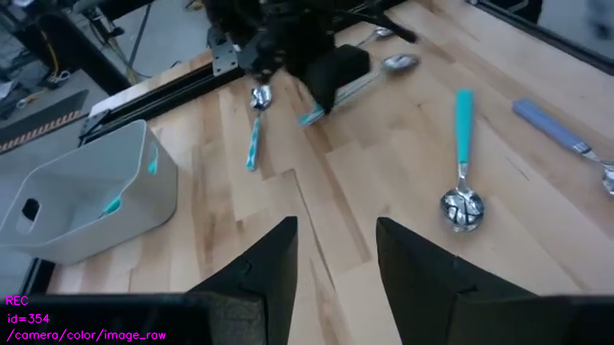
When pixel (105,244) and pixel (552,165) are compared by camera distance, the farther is pixel (105,244).
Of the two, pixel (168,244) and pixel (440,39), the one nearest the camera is pixel (168,244).
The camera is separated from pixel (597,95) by 32.6 cm.
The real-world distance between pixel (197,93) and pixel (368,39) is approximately 32.8 cm.
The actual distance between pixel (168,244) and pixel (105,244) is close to 9.1 cm.
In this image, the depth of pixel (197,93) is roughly 58.9 cm.
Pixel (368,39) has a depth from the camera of 53.0 cm.
